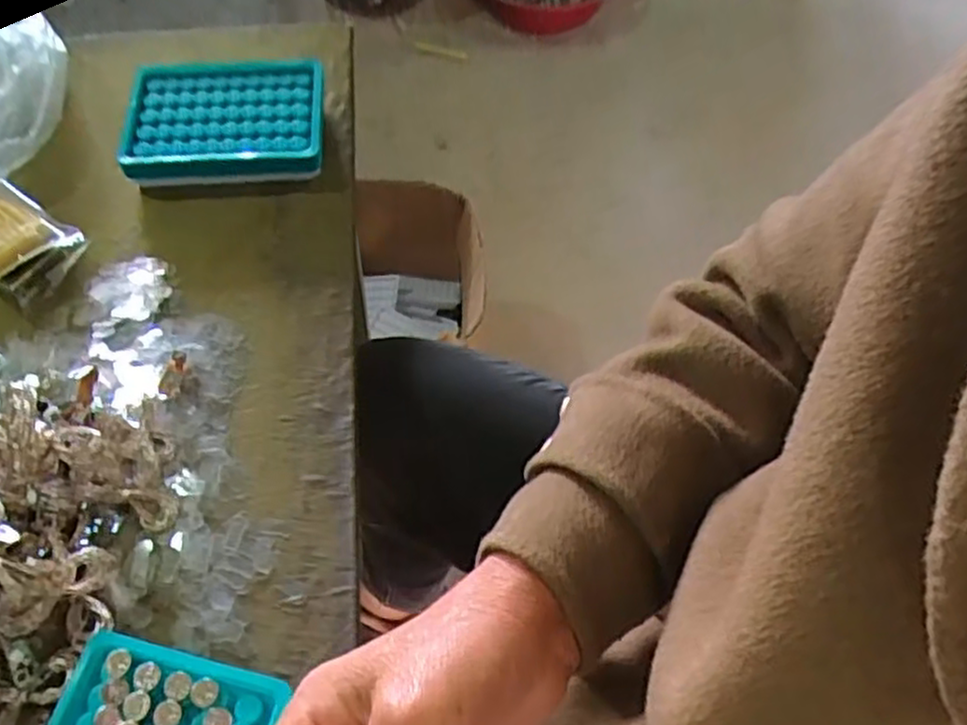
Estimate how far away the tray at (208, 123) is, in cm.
51.0
